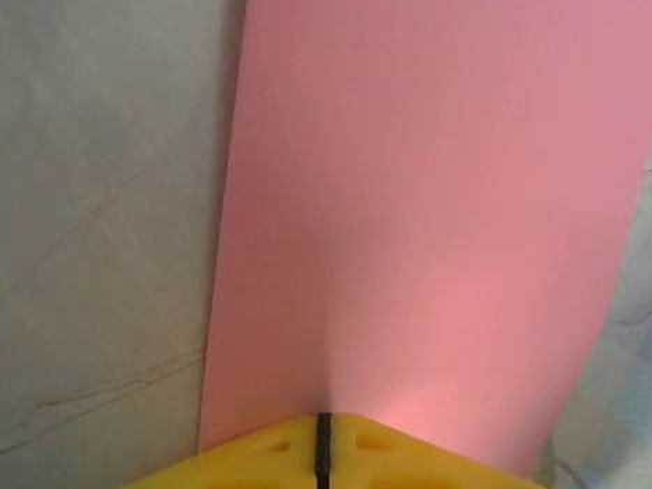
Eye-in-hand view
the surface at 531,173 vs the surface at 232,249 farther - The surface at 531,173
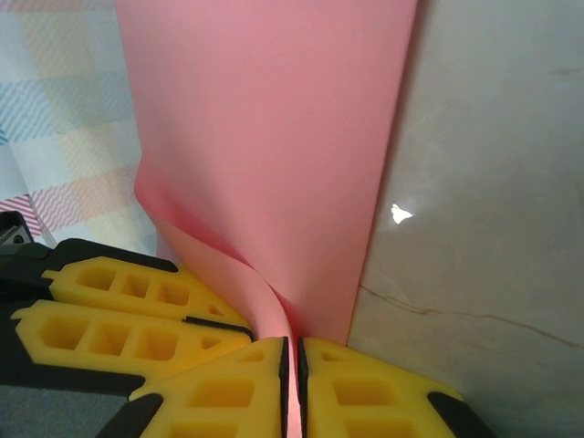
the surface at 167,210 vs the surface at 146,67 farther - The surface at 167,210
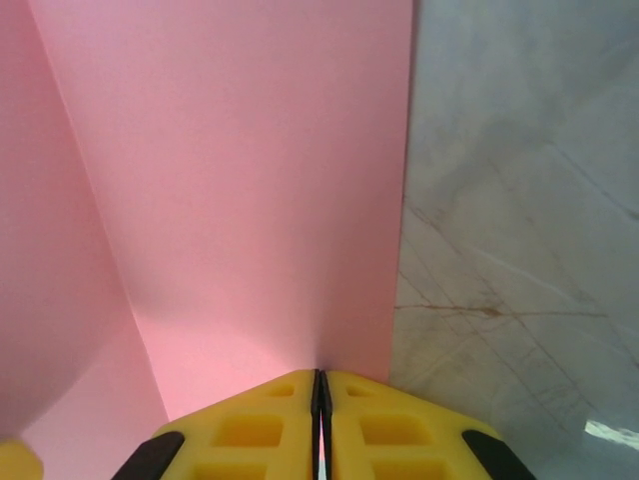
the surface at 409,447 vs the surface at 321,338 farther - The surface at 321,338
